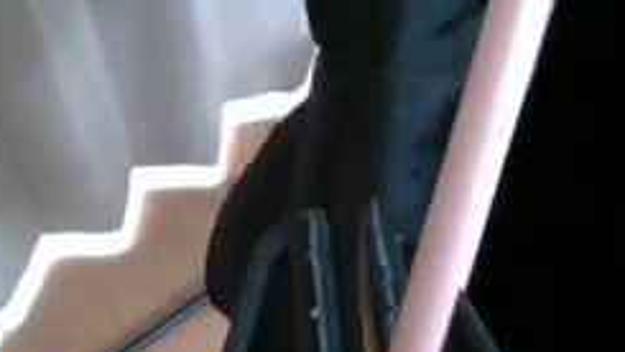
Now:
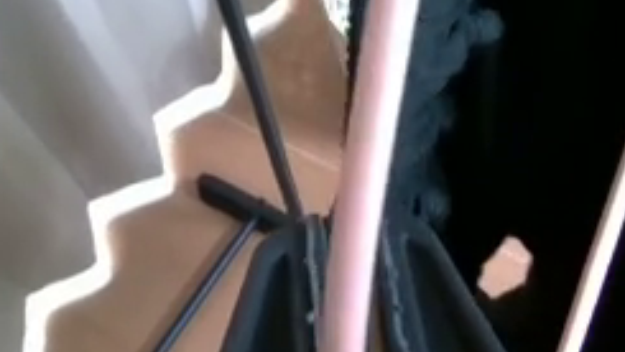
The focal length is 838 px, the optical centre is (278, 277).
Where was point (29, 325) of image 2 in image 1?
[32, 263]
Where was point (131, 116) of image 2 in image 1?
[206, 99]
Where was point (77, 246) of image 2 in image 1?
[108, 205]
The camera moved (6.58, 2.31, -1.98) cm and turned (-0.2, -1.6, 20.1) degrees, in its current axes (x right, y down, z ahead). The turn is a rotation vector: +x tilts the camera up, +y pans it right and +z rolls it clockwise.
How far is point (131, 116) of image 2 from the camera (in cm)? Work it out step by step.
In image 1: (206, 99)
Lens distortion: small
Corrected for the turn = (206, 99) rotated by (0.2, 1.6, -20.1) degrees = (172, 128)
Disparity in x = 172 - 131 = 41 px
Pixels from centre = 172 - 278 = -106 px
Depth = (focal length · move right - pixels from centre · move ahead) / disparity = (838 · 6.58 - (-106) · (-1.98)) / 41 = (5514.04 - 209.88) / 41 = 5304.16 / 41 = 129.4 cm
